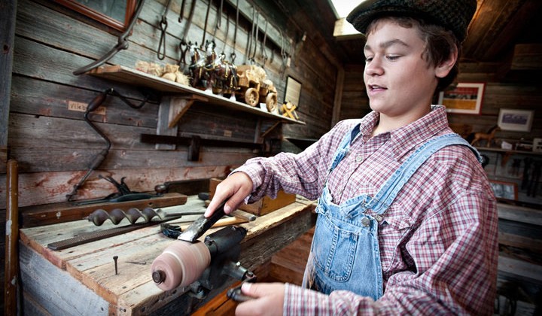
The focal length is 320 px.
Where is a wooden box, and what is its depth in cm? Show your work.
Position in the image: (262, 202)
Edge pixels: (210, 192), (293, 202)
Size in pixels = sqrt((293 - 210)**2 + (202 - 192)**2) = 84 px
True size ~ 35.0 cm
Depth = focal length * true size / size in pixels = 320 * 35.0 / 84 = 133.3 cm
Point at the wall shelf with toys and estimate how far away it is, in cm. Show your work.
Position in the image: (183, 100)
Edge pixels: (88, 73), (305, 124)
Size in pixels = sqrt((305 - 88)**2 + (124 - 73)**2) = 223 px
True size ~ 90.7 cm
Depth = focal length * true size / size in pixels = 320 * 90.7 / 223 = 130.2 cm
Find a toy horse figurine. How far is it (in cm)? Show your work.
Position in the image: (220, 72)
Edge pixels: (208, 42), (233, 100)
Size in pixels = sqrt((233 - 208)**2 + (100 - 42)**2) = 63 px
True size ~ 27.7 cm
Depth = focal length * true size / size in pixels = 320 * 27.7 / 63 = 140.7 cm
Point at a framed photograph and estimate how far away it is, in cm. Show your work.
Position in the image: (463, 98)
Edge pixels: (438, 102), (482, 95)
Size in pixels = sqrt((482 - 438)**2 + (102 - 95)**2) = 45 px
True size ~ 39.6 cm
Depth = focal length * true size / size in pixels = 320 * 39.6 / 45 = 281.6 cm
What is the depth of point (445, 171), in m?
0.634
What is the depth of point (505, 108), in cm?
263.3
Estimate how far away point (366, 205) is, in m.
0.701
